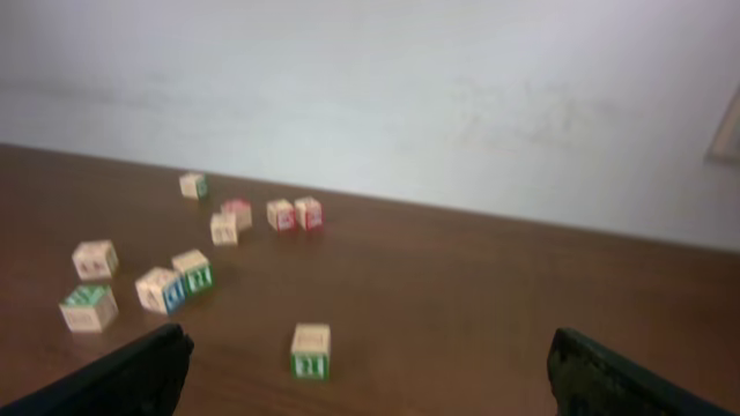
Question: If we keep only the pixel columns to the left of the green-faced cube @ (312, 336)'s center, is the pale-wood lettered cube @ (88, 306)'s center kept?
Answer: yes

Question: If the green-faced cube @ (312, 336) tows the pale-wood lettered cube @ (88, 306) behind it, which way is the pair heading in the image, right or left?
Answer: right

